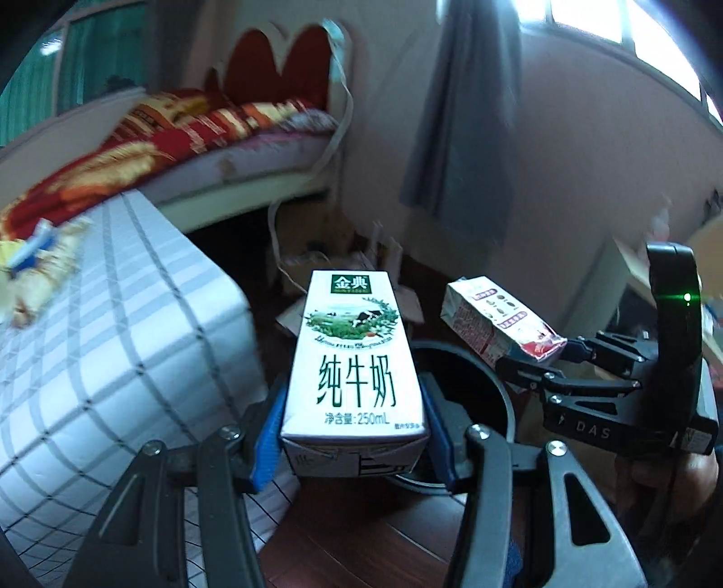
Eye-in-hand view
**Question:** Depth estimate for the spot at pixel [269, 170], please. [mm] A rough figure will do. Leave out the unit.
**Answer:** 736

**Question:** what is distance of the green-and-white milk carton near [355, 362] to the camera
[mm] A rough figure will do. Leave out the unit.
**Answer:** 114

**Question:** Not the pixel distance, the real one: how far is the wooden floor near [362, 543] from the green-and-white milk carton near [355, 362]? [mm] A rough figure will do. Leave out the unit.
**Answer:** 471

